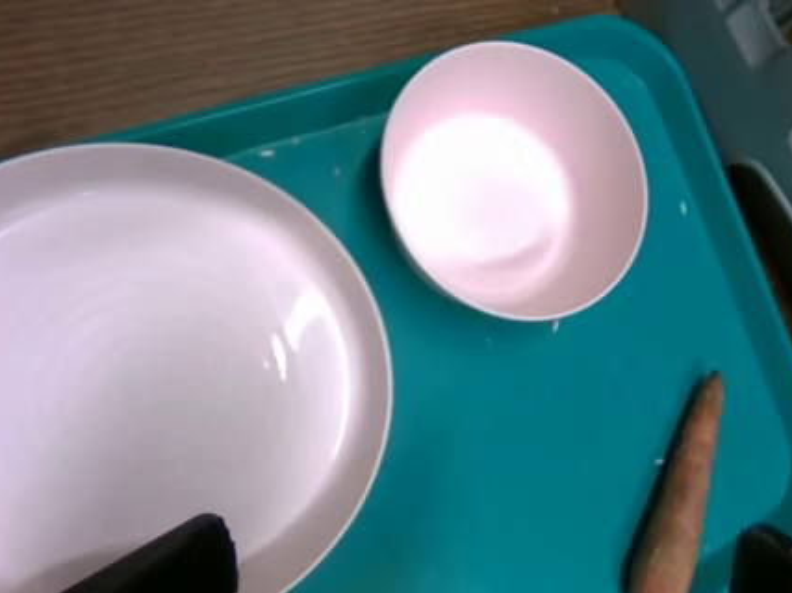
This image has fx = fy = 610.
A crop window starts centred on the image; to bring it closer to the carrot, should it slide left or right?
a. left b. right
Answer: b
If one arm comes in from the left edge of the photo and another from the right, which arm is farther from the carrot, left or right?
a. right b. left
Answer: b
